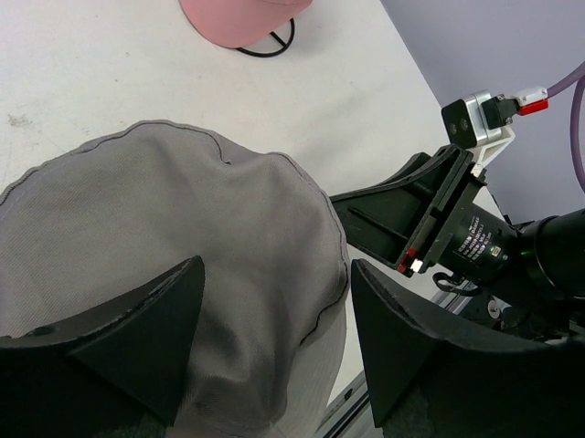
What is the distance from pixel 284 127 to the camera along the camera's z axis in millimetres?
497

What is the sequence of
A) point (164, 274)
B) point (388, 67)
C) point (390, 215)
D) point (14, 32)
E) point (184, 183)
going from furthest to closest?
1. point (388, 67)
2. point (14, 32)
3. point (390, 215)
4. point (184, 183)
5. point (164, 274)

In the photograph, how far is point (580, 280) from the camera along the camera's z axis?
226 millimetres

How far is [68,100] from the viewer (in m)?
0.38

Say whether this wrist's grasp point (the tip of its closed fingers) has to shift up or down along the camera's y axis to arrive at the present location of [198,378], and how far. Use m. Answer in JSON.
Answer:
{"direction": "down", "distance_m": 0.047}

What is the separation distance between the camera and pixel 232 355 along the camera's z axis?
15.5 cm

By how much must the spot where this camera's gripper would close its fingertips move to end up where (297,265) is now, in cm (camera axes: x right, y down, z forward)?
(0.8, 0.3, 1.9)

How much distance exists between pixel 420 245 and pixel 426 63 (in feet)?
1.99

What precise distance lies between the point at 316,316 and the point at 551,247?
0.592 ft

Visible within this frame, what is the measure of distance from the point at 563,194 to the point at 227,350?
28.84 inches

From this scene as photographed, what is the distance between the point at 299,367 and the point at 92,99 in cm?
37.4

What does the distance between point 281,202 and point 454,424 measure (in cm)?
11.9

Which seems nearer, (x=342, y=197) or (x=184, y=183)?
(x=184, y=183)

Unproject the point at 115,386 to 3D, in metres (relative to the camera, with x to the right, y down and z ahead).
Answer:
(-0.037, 0.034, 0.075)

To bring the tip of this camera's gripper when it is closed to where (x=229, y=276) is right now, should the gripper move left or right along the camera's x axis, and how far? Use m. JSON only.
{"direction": "left", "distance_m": 0.023}

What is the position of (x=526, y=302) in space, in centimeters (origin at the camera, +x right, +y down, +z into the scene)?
(18.3, 6.1, 27.5)

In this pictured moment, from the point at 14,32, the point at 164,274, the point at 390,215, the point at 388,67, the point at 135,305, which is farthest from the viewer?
the point at 388,67

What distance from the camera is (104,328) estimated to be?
76 mm

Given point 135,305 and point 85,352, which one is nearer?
point 85,352

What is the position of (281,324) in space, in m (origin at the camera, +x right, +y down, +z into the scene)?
(-0.004, 0.047, 0.166)

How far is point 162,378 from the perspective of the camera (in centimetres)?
10.2

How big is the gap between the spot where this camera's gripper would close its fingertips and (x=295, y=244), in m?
0.02

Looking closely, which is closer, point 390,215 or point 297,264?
point 297,264

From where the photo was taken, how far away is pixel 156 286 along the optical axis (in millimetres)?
107

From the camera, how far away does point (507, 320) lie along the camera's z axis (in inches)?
18.30

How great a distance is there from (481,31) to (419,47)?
0.12 m

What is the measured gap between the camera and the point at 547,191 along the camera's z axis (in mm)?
669
